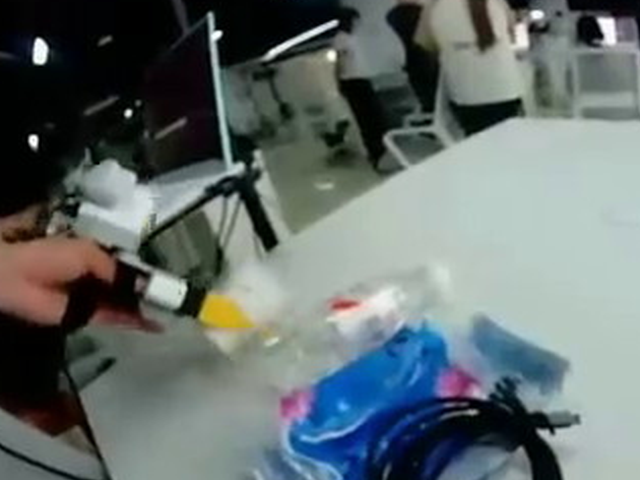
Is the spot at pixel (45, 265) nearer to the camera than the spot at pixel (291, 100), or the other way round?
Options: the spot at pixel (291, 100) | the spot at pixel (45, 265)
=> the spot at pixel (45, 265)
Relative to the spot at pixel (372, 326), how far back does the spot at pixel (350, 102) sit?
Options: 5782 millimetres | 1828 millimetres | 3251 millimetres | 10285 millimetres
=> 3251 millimetres
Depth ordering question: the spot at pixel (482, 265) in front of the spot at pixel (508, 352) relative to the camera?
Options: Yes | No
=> No
